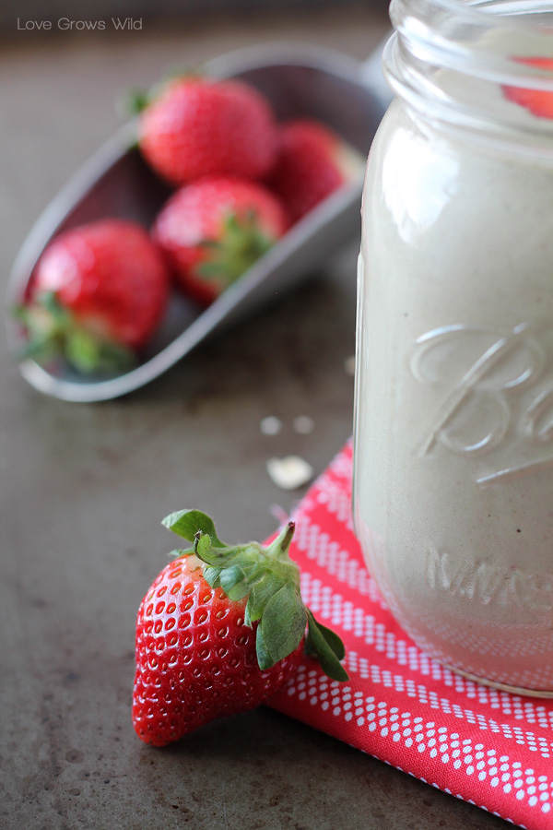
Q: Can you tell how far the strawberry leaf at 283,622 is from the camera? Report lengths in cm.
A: 24.0 centimetres
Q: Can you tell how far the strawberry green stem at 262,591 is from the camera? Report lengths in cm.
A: 24.1 centimetres
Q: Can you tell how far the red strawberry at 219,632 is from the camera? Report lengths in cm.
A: 24.2 centimetres
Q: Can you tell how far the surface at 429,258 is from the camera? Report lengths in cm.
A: 21.9 centimetres
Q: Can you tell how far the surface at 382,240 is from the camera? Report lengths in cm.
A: 22.8 centimetres
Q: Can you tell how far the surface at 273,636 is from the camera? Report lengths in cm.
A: 23.9 centimetres
